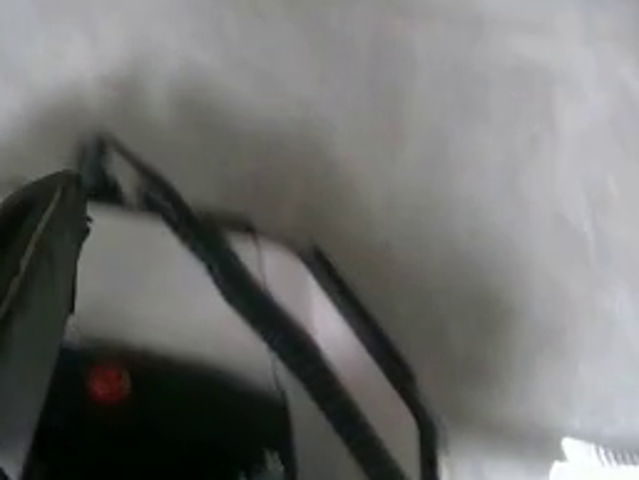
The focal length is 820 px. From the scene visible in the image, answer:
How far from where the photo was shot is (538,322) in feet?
2.484

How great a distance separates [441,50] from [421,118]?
0.212 ft

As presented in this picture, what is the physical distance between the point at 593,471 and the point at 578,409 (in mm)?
59

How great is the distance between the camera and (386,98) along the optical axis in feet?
2.443

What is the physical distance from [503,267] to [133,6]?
0.421 metres

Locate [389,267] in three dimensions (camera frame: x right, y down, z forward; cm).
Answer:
(6.4, 2.5, 75.2)

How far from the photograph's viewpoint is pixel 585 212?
2.444 ft

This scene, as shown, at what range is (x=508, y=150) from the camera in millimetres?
742

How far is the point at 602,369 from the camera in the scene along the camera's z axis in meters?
0.758

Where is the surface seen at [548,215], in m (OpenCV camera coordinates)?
(0.210, -0.023, 0.744)

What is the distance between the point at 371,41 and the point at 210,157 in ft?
0.603

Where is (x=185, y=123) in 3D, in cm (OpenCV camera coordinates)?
(-12.4, -10.9, 75.3)

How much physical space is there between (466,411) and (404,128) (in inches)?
10.75

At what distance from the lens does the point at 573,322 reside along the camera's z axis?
0.756 metres

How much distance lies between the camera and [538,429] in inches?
30.16

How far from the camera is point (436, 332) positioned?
762 millimetres

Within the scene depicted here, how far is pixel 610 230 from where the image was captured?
0.746 m

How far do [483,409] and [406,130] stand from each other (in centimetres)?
27.2
